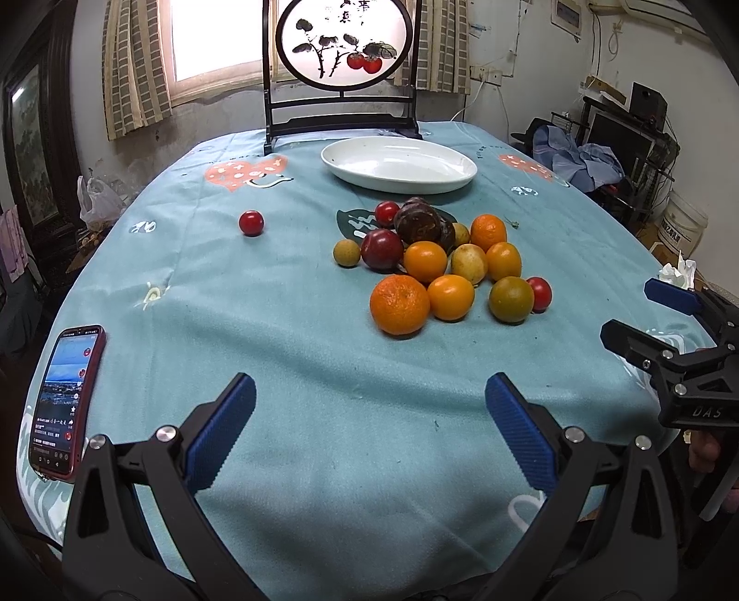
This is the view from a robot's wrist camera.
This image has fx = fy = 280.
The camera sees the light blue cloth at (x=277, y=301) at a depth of 23 centimetres.
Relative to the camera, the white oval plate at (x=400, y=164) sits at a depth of 47 centimetres.
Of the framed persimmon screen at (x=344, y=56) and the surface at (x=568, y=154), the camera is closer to the framed persimmon screen at (x=344, y=56).
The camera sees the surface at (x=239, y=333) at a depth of 20 centimetres.
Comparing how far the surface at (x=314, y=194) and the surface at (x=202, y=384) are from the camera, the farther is the surface at (x=314, y=194).
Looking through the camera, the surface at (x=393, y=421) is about 16 centimetres away.
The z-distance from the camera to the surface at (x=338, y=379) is 17 centimetres.
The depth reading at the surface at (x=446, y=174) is 45 centimetres.
